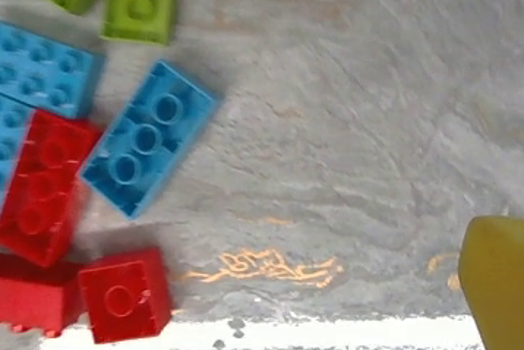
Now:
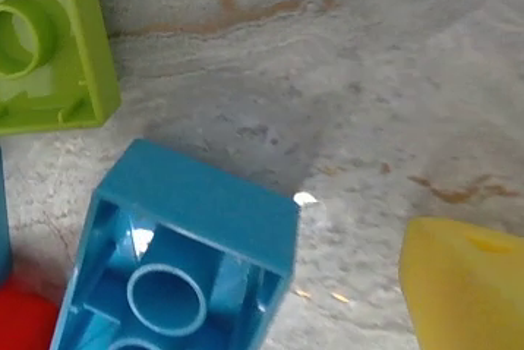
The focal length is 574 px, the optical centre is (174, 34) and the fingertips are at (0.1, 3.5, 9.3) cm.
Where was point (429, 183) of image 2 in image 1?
[272, 107]
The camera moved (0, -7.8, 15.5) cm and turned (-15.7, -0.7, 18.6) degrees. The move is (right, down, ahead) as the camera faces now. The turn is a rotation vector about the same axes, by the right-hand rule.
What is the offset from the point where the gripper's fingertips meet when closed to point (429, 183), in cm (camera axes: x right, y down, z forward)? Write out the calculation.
Same point in image 1: (272, 107)
Lens distortion: small
Corrected for the turn = (272, 107) rotated by (15.7, 0.7, -18.6) degrees = (273, -85)
Shift in y = -85 - 183 = -268 px
Pixels from centre = -85 - 34 = -119 px
Depth = (focal length × move down - pixels from centre × move ahead) / shift = (574 × (-7.8) - (-119) × 15.5) / (-268) = (-4477.2 - (-1844.5)) / (-268) = -2632.7 / (-268) = 9.8 cm
Right of the camera = (x - centre x) × depth / focal length = (429 - 174) × 9.8 / 574 = 4.4 cm
Down from the camera = (y - centre y) × depth / focal length = (183 - 34) × 9.8 / 574 = 2.5 cm
From the fingertips = (right, down, depth) - fingertips = (4.4, 2.5, 9.8) - (0.1, 3.5, 9.3) = (4.3, -1.0, 0.5) cm
Between the fingers? maybe
